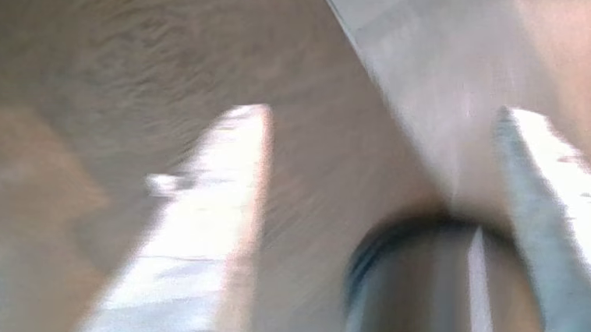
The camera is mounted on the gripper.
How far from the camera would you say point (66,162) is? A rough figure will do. 65 cm.
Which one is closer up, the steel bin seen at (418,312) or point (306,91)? The steel bin seen at (418,312).
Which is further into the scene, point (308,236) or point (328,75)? Point (308,236).
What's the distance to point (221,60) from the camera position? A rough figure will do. 55 cm.
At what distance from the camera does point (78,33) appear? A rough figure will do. 57 cm.
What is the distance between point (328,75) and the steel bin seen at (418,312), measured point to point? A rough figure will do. 25 cm.
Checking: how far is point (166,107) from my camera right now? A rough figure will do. 58 cm.
